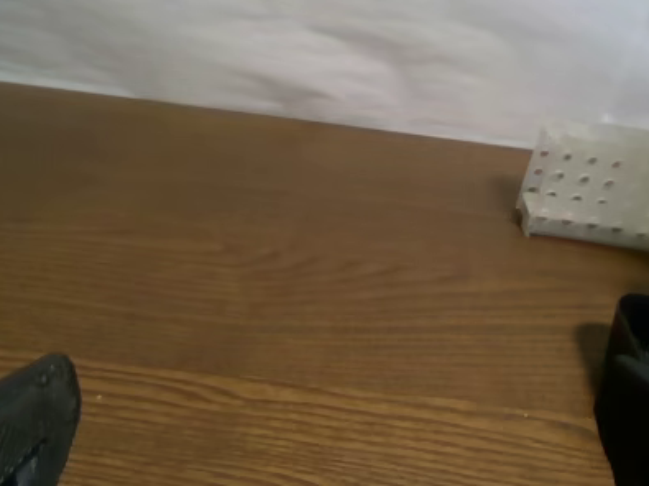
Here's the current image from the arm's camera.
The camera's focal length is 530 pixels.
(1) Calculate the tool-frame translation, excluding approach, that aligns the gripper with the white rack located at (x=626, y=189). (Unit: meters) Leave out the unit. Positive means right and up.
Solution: [+0.228, -0.126]
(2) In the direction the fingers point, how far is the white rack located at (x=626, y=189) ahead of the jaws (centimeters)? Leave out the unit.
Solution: 35.0
